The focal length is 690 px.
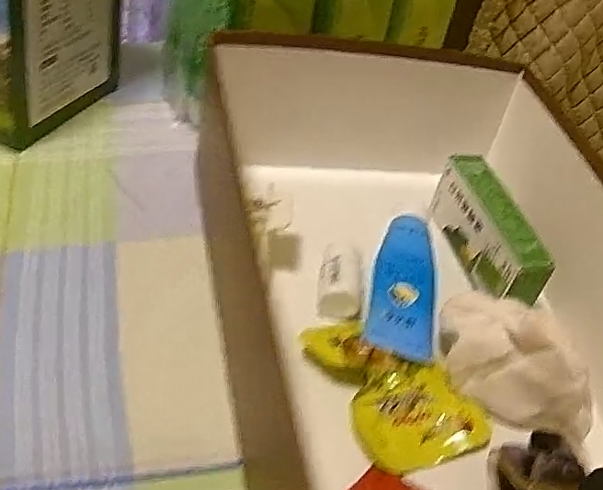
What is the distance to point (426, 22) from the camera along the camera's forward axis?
22.26 inches

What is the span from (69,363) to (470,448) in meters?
0.222

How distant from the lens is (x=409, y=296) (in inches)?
16.39

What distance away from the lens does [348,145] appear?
500mm

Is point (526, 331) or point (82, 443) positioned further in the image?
point (526, 331)

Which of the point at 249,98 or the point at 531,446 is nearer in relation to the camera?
the point at 531,446

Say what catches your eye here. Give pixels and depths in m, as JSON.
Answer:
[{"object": "open box", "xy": [571, 153], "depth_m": 0.442}]

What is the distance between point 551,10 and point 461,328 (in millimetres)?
433

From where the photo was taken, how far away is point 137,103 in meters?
0.539

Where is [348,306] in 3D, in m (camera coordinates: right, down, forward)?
(0.028, 0.036, 0.407)

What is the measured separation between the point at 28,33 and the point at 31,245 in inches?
5.65

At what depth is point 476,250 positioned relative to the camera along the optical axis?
1.462 feet

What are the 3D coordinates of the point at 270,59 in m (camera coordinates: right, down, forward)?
(-0.018, -0.120, 0.432)

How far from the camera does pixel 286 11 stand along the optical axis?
0.465m

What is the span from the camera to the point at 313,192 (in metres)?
0.495

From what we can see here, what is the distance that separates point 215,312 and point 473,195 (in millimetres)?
186

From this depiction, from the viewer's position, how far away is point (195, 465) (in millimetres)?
324

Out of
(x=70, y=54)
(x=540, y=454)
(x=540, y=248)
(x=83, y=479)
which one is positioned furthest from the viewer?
(x=70, y=54)
